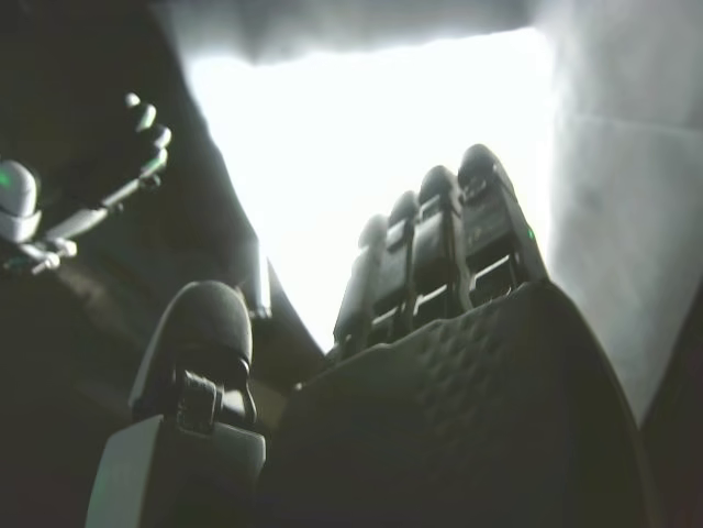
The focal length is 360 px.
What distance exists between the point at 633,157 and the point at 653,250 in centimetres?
7.2

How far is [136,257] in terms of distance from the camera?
749mm

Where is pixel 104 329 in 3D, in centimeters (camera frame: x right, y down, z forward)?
(-58.8, 10.5, 77.9)

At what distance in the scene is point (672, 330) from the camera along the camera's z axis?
0.986 feet

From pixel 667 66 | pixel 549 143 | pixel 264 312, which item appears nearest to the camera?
pixel 667 66

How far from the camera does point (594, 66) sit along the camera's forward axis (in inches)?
9.23

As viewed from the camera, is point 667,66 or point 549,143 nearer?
point 667,66

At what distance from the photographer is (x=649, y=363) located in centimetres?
33.2

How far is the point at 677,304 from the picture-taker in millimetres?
283

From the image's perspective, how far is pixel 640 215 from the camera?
0.26 m

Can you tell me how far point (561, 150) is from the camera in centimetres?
28.4

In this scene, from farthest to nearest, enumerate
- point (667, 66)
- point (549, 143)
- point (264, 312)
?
point (264, 312) > point (549, 143) > point (667, 66)

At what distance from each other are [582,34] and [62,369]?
1.04 metres

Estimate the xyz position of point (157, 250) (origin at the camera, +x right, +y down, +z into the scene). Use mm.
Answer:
(-457, -64, 755)

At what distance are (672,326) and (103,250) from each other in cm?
91.1

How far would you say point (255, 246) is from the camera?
0.71 metres

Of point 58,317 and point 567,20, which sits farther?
point 58,317

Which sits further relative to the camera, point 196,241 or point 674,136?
point 196,241

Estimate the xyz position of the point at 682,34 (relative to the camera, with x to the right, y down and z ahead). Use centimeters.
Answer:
(16.7, -13.4, 19.0)

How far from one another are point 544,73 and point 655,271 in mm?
170

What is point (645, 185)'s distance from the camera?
0.808 feet

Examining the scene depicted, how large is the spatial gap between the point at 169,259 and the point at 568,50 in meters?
0.78

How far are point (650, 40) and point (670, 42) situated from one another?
0.01 meters
